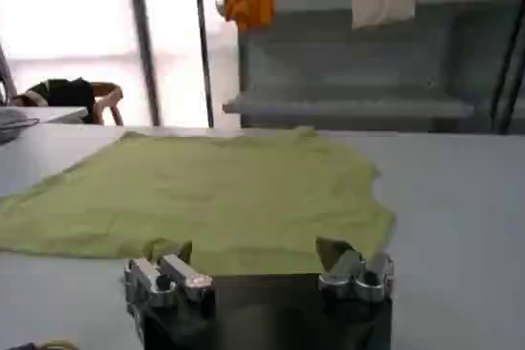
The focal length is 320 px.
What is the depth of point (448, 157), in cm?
52.2
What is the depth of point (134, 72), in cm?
201.1
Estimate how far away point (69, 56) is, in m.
2.100
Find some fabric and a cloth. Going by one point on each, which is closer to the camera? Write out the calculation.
Fabric: pixel (246, 196), depth ~ 43.2 cm
Cloth: pixel (248, 14), depth ~ 110.0 cm
Compare the depths: 43.2 < 110.0
Answer: fabric
